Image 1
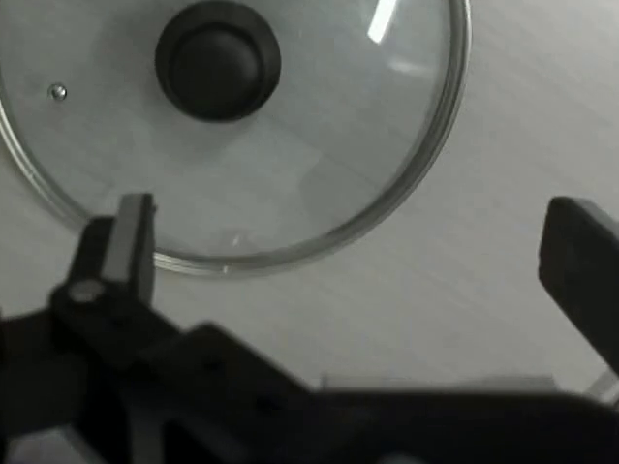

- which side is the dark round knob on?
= left
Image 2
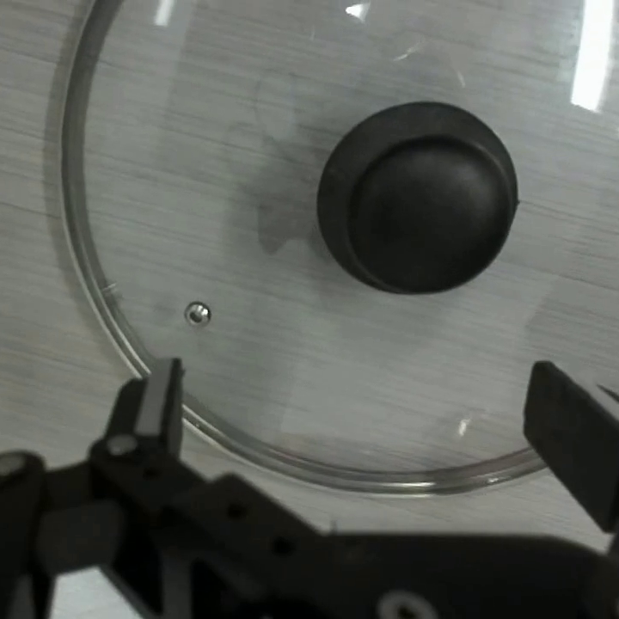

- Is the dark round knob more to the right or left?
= right
